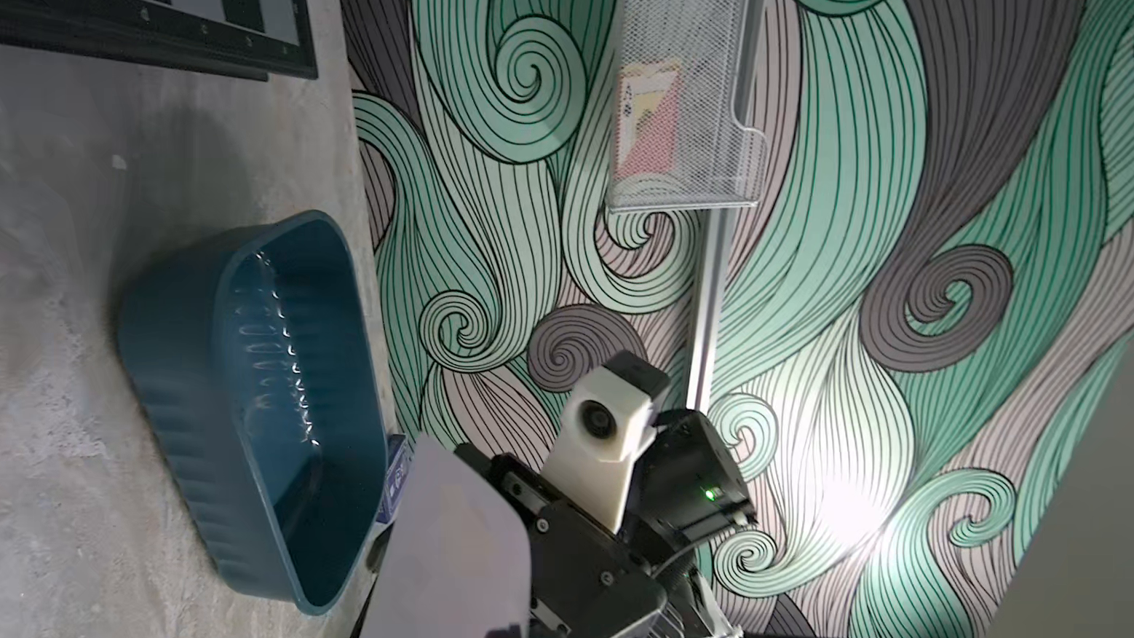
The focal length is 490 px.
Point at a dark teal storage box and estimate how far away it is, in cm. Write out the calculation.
Pixel: (242, 333)
Edge pixels: (162, 450), (377, 396)
Size in the image = √((377 − 162)² + (450 − 396)²) = 222 px
Physical size ≈ 16.2 cm
Distance = focal length × physical size / size in the image = 490 × 16.2 / 222 = 35.8 cm
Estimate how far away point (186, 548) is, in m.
0.302
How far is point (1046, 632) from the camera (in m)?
0.728
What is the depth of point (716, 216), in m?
0.571
